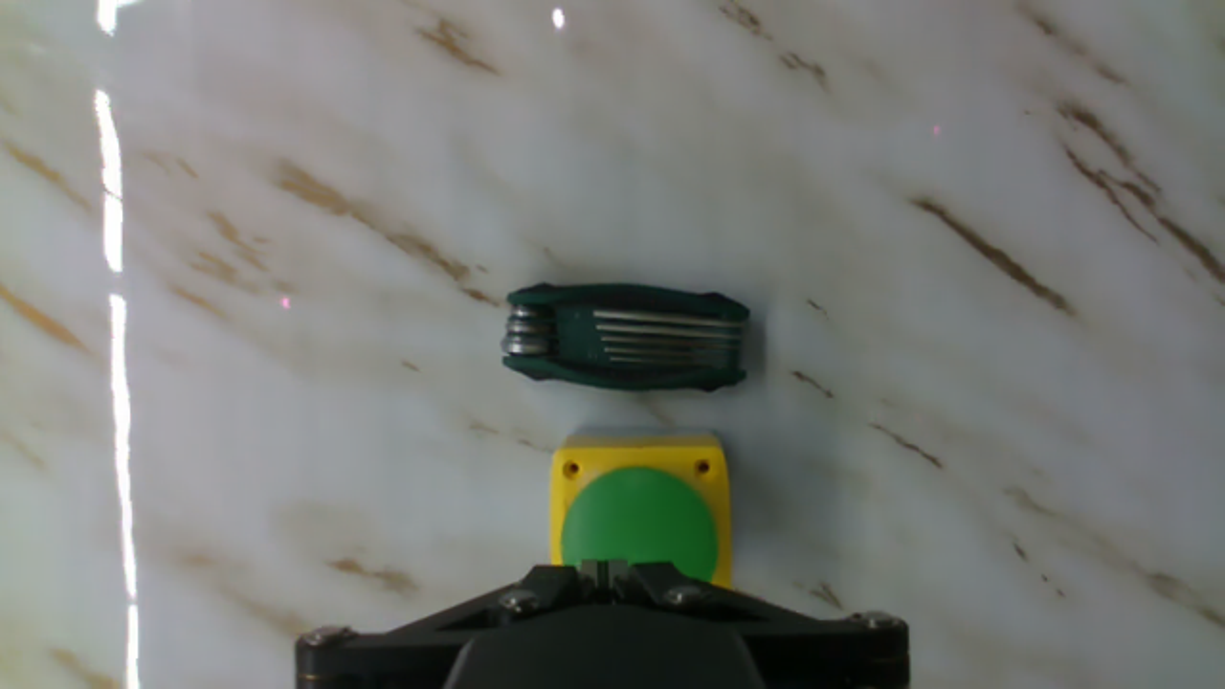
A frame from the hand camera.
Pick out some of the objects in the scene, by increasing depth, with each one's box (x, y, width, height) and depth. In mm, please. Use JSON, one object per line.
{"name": "yellow green push button", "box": [561, 467, 157, 115], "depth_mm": 331}
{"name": "green folding hex key", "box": [501, 283, 249, 107], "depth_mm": 394}

